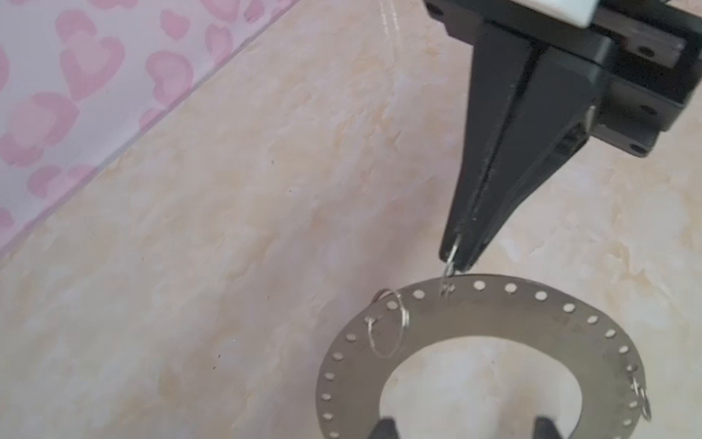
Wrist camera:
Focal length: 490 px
The estimated depth of the spot at pixel <192, 259> from the camera is 457 millimetres.
Measured in 3D, the distance from the spot at pixel <181, 15> to the spot at pixel <170, 23> is 17 millimetres.
The spot at pixel <685, 200> lies at roughly 340 millimetres from the camera.
The estimated depth of the spot at pixel <253, 4> from the camera is 692 millimetres.
Between the spot at pixel <192, 259> and the spot at pixel <685, 200>, the distance is 405 millimetres.
Seen from the camera, of the spot at pixel <32, 17> and the spot at pixel <181, 15> the further one is the spot at pixel <181, 15>.
Measured from the camera, the spot at pixel <693, 41> is 131 millimetres away.
